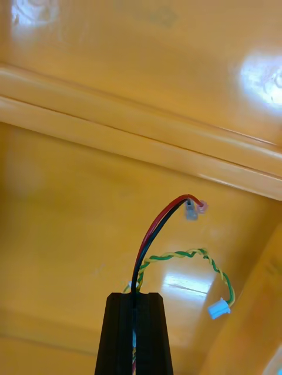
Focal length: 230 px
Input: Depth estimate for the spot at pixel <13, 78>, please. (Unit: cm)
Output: 13.3 cm.
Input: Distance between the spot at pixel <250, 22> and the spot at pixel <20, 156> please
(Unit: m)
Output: 0.222 m.
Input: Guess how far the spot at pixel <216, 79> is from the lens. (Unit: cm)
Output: 19.2 cm.
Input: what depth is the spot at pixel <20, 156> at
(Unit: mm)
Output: 214 mm.
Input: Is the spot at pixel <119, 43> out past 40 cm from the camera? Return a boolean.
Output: False
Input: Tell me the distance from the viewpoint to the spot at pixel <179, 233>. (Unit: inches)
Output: 9.5 in.
